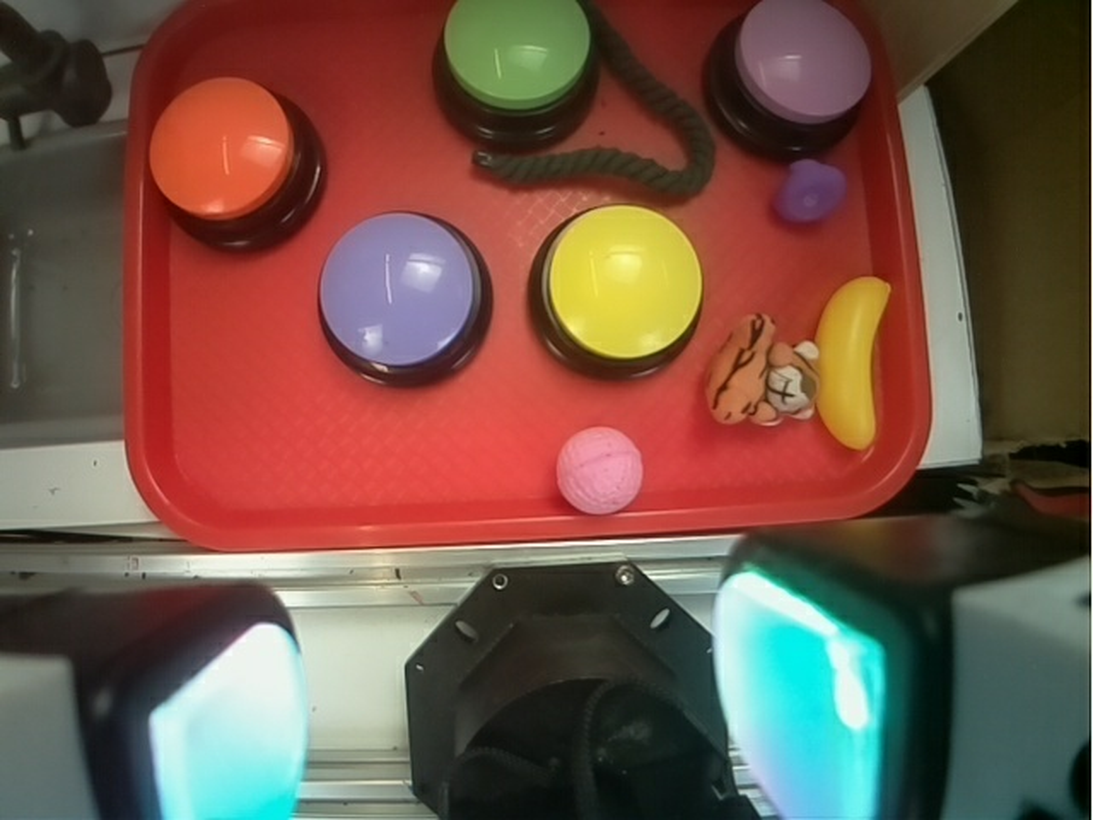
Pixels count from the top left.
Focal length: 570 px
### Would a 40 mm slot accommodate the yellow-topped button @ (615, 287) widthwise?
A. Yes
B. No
B. No

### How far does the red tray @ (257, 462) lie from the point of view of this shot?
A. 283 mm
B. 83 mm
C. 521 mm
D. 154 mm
A. 283 mm

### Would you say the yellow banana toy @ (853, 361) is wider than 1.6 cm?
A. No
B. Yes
B. Yes

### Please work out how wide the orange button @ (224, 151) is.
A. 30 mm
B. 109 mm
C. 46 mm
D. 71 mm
D. 71 mm

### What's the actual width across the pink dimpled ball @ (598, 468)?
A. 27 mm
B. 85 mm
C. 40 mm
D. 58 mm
C. 40 mm

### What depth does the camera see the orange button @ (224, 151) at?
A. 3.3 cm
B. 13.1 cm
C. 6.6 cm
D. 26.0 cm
D. 26.0 cm

